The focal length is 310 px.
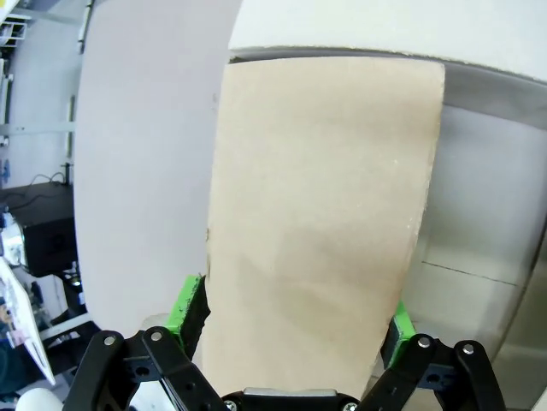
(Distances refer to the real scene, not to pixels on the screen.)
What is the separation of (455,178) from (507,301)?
0.112m

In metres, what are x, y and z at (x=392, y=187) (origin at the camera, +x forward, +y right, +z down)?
(0.128, 0.052, -0.009)

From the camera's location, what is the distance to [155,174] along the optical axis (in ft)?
1.184

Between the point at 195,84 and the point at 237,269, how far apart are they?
0.224m

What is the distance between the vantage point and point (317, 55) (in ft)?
0.466

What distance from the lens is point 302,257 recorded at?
14.9 centimetres

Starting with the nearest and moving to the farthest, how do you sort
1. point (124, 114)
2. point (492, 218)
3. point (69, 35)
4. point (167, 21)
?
point (492, 218)
point (167, 21)
point (124, 114)
point (69, 35)

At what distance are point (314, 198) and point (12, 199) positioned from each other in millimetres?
2003

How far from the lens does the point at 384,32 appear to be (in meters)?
0.118

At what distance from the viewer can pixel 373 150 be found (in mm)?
130

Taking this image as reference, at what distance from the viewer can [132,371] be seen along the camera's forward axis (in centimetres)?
8.9

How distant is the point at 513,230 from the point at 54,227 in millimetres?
1605

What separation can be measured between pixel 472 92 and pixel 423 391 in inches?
10.07

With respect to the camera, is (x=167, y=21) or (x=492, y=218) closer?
(x=492, y=218)

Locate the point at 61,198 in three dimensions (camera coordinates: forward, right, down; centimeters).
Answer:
(156.7, -128.5, -7.0)

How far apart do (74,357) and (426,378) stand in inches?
106.40

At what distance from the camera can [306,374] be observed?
6.03 inches

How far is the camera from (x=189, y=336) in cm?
11.0

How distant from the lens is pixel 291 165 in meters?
0.152

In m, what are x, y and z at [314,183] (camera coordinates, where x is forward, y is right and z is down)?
(0.147, 0.020, -0.012)

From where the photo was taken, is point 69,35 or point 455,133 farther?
point 69,35

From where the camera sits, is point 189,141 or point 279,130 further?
point 189,141

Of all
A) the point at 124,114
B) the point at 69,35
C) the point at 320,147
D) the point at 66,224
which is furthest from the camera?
the point at 69,35
